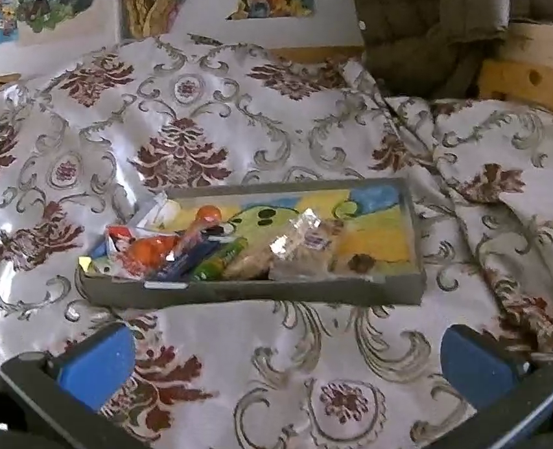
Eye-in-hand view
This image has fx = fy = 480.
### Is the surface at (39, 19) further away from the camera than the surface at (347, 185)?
yes

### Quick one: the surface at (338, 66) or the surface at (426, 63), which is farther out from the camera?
the surface at (338, 66)

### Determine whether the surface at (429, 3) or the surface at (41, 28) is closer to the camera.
the surface at (429, 3)

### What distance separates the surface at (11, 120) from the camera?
86.8 cm

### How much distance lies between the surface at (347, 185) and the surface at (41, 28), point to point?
102.2 cm

